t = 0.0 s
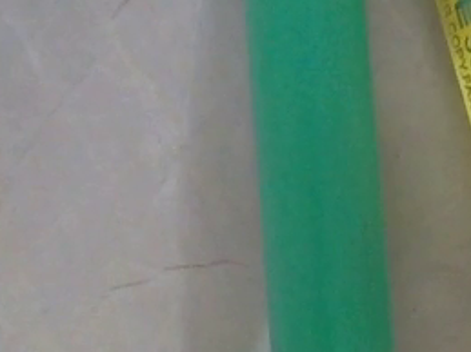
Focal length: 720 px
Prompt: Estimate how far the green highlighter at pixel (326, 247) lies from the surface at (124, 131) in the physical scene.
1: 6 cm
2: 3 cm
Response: 2

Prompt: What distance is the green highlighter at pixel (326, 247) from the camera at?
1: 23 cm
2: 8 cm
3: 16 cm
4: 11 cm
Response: 2

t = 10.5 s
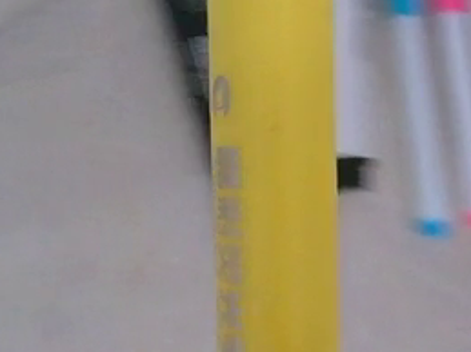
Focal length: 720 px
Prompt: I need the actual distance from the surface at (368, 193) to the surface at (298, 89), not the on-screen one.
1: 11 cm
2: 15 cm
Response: 2

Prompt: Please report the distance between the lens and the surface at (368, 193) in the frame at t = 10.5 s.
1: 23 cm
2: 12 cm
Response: 1

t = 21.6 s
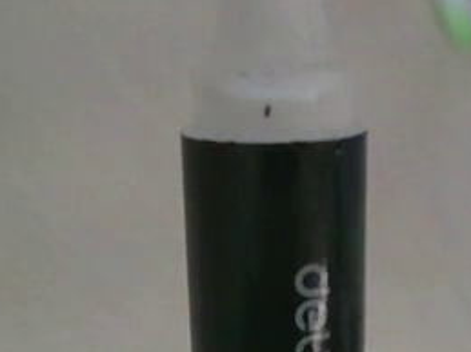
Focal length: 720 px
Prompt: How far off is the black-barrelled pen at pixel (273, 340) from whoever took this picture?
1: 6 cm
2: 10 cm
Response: 1

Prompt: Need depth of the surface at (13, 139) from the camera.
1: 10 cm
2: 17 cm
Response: 2

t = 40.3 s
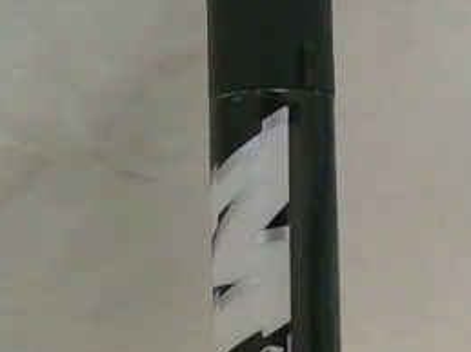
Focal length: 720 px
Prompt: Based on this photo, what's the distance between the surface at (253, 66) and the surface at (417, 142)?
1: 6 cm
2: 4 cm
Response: 1

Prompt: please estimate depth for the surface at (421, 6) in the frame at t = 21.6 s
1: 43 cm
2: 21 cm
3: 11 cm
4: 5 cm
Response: 2

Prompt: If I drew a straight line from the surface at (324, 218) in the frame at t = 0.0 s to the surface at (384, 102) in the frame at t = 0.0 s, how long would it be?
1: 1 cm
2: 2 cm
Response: 2

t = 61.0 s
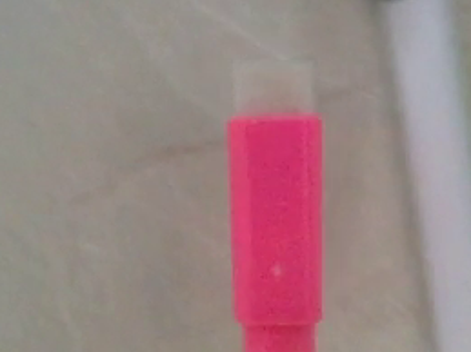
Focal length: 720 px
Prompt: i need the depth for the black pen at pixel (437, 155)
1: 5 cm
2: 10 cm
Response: 2

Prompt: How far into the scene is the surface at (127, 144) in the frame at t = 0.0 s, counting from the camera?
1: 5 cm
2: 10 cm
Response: 2

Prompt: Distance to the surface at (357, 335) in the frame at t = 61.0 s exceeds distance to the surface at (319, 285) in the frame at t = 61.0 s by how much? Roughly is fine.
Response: 3 cm

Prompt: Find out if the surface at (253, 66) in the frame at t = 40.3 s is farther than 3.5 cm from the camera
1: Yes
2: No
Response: 1

